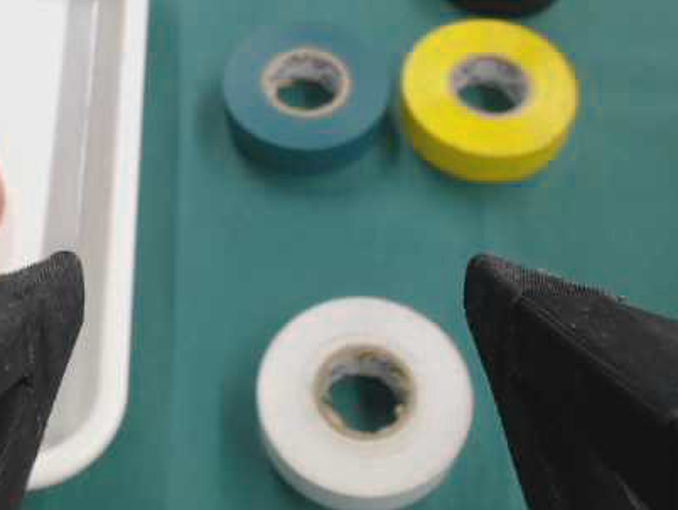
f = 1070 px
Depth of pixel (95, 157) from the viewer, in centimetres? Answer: Approximately 45.4 centimetres.
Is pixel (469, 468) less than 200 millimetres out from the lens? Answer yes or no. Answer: No
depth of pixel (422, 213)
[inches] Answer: Approximately 18.0 inches.
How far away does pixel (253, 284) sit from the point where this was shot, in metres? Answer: Depth: 0.434 metres.
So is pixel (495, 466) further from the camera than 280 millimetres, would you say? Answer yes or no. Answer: Yes
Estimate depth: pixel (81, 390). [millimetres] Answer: About 402 millimetres.
